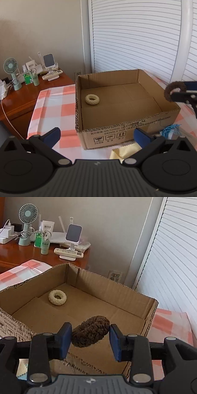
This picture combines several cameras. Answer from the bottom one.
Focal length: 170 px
depth from camera for the brown scrunchie located at (91, 331)
13.5 centimeters

depth of the small white logo located at (91, 380)
5.7 centimeters

What's the camera depth reading for the cardboard box located at (65, 313)?
37.3 centimeters

the depth at the surface at (188, 329)?
44.4 centimeters

Estimate depth: the surface at (163, 255).
77.8 centimeters

the surface at (184, 251) further than 30 centimeters from cam
yes

How much distance separates the camera from the surface at (169, 317)?
47.2 centimeters

As seen in the photo, which lies farther from the camera: the surface at (158, 340) or the surface at (82, 363)?
the surface at (158, 340)

